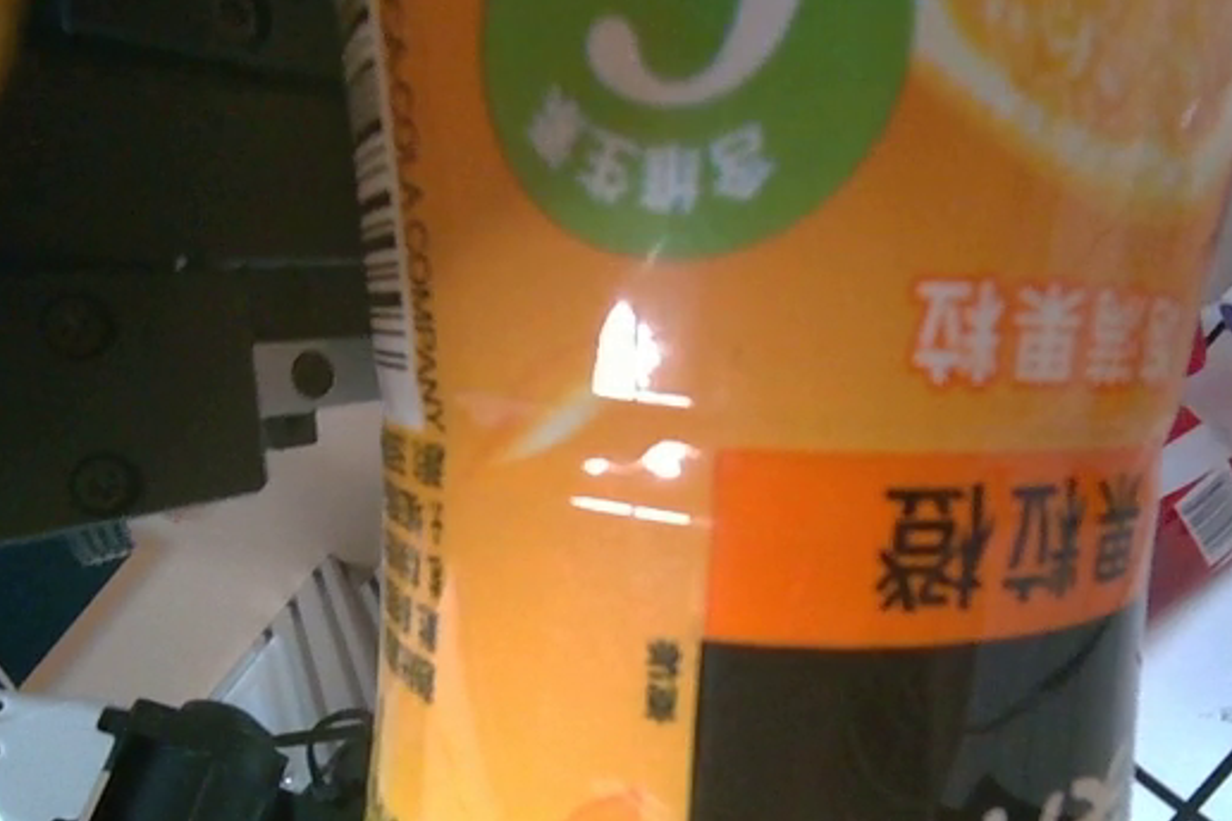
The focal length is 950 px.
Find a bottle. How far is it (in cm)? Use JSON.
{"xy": [777, 426], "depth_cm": 4.4}
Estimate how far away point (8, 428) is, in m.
0.083
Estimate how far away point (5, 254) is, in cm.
8.2
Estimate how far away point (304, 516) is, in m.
0.703
